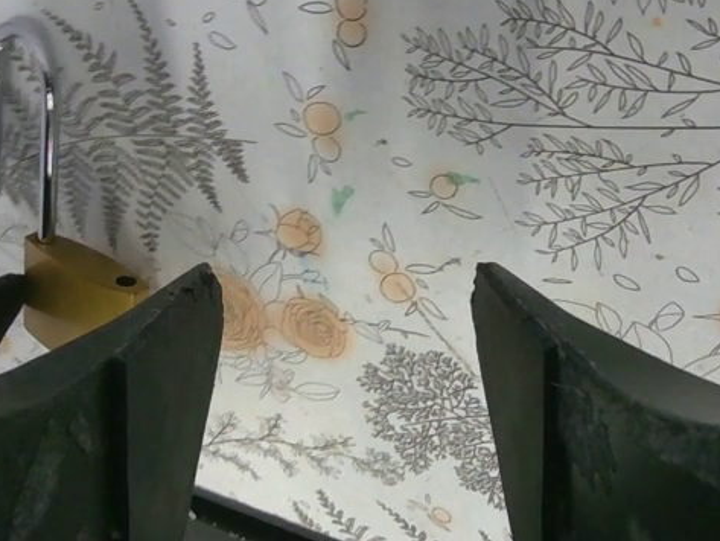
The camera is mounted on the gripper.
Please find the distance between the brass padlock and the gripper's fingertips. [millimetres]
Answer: 145 mm
